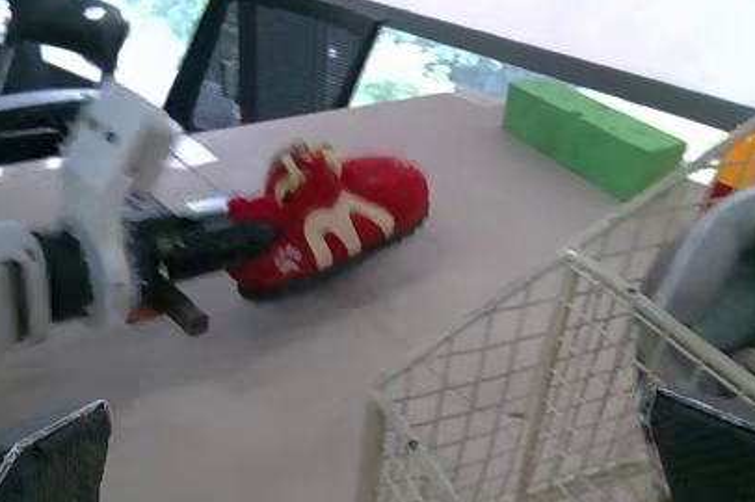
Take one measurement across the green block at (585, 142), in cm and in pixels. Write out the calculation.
Physical span ~ 6.3 cm
Edge pixels: (572, 170), (603, 107)
Span in pixels = sqrt((603 - 572)**2 + (170 - 107)**2) = 70 px
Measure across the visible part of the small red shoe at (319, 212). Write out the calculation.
Physical span ~ 7.6 cm
Edge pixels: (286, 149), (348, 265)
Span in pixels = sqrt((348 - 286)**2 + (265 - 149)**2) = 132 px
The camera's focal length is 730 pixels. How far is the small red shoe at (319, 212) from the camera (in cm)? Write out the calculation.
Distance from the camera = focal length * physical span / span in pixels = 730 * 7.6 / 132 = 42.0 cm
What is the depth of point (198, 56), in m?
1.031
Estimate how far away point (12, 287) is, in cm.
31.2
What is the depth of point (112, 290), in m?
0.329
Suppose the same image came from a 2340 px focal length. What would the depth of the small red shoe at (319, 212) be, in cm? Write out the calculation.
Distance from the camera = focal length * physical span / span in pixels = 2340 * 7.6 / 132 = 134.7 cm
